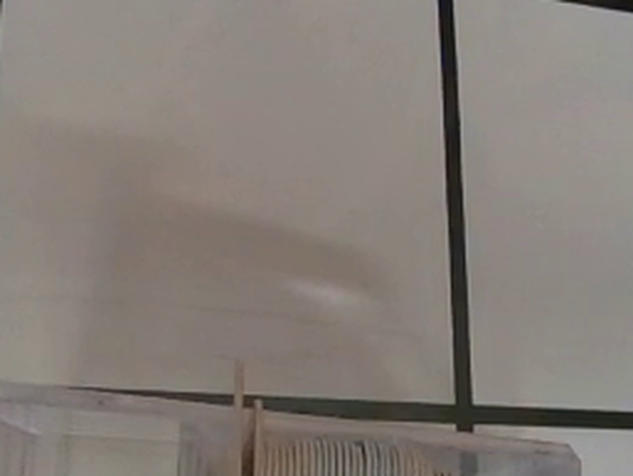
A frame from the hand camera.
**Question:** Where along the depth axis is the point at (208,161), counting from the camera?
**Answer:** about 0.197 metres

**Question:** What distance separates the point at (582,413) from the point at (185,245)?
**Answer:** about 0.092 metres

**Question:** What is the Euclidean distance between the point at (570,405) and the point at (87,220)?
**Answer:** about 0.108 metres

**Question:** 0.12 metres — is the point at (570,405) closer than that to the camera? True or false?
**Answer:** false

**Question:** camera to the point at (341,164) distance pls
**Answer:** about 0.207 metres

